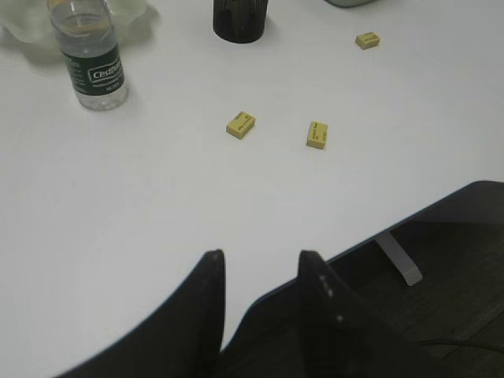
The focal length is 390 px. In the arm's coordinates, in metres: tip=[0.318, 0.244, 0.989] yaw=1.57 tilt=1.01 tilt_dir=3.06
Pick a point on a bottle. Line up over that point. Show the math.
Bottle: at (83, 25)
Spot straight below the gripper: below the image
Gap right in the image ≈ -0.155 m
Gap up in the image ≈ 0.296 m
Image right, in the arm's axes = (cos(yaw), sin(yaw)) = (cos(1.57), sin(1.57)) = (0.001, 1.000)
Image up, in the arm's axes = (-sin(yaw), cos(yaw)) = (-1.000, 0.001)
Move = gap right × image right + gap up × image up = -0.155 × (0.001, 1.000) + 0.296 × (-1.000, 0.001) = (-0.296, -0.155) m
Goal = tip + move = (0.318, 0.244) + (-0.296, -0.155) = (0.022, 0.089) m
Distance to move = √((-0.296)² + (-0.155)²) = 0.334 m
Lined up before moving (within 0.02 m)? 0.334 ≥ 0.02, so no
